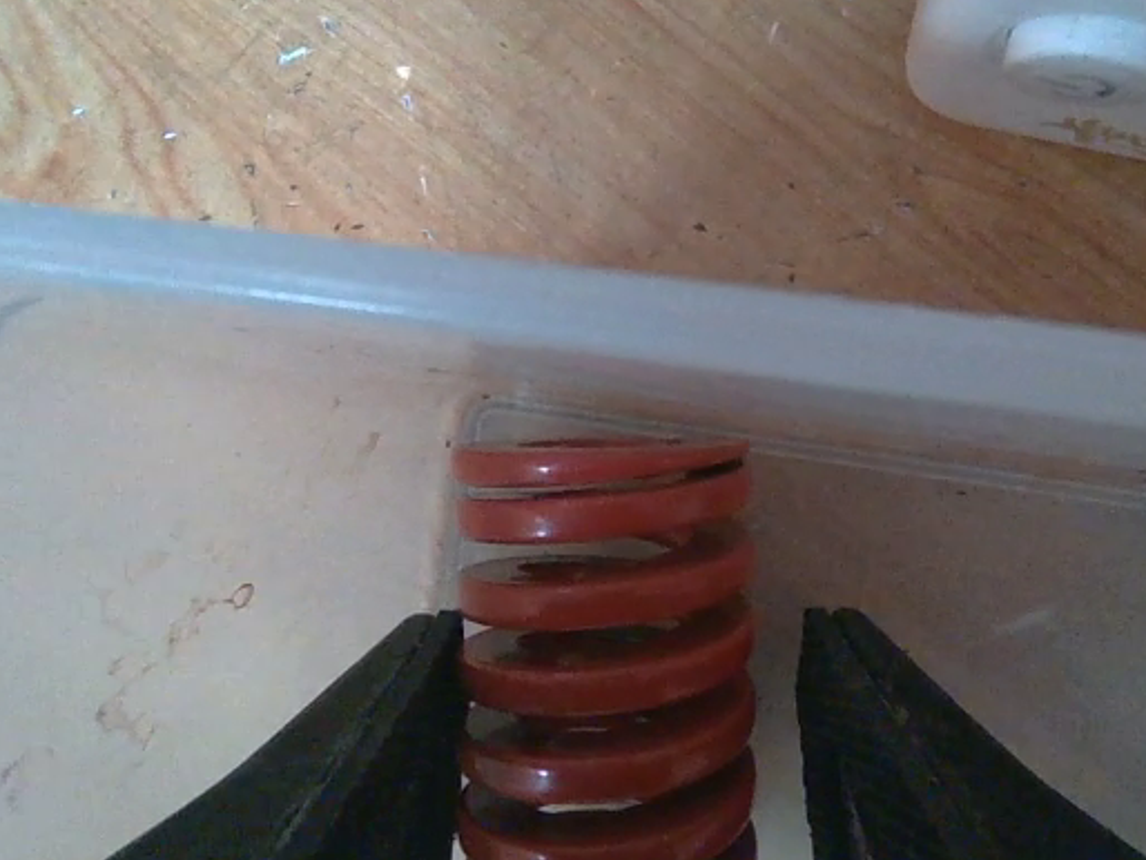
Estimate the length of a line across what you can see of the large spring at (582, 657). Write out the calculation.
Physical size ≈ 2.7 cm
Opposite edges: (463, 660), (748, 655)
Apparent size = √((748 - 463)² + (660 - 655)²) = 285 px
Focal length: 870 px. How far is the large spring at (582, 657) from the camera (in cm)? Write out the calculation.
Distance from the camera = focal length · physical size / apparent size = 870 · 2.7 / 285 = 8.2 cm
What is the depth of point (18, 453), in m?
0.121
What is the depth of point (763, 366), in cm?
9.9
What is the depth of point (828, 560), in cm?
10.0
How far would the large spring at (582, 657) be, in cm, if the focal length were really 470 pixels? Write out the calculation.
Distance from the camera = focal length · physical size / apparent size = 470 · 2.7 / 285 = 4.5 cm
